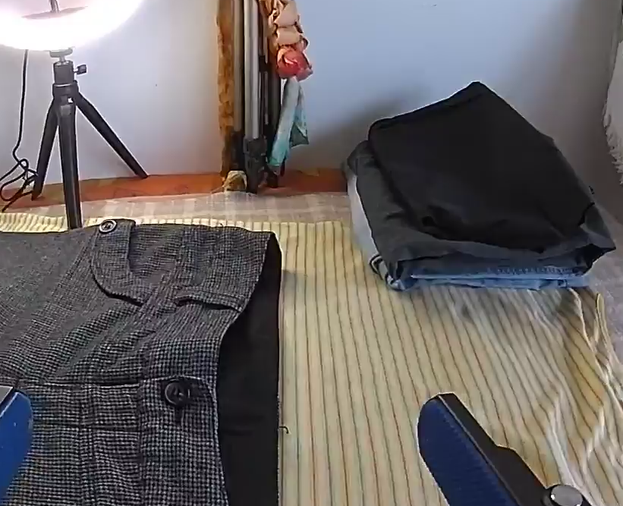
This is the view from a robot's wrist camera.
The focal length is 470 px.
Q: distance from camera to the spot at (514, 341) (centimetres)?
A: 34.3 cm
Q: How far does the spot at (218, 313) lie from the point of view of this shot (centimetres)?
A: 32.9 cm
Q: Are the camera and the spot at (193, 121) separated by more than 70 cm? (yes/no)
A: no
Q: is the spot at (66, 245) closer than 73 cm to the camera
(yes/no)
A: yes
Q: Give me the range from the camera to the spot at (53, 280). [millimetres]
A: 347 mm
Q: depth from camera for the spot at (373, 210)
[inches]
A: 16.6 in
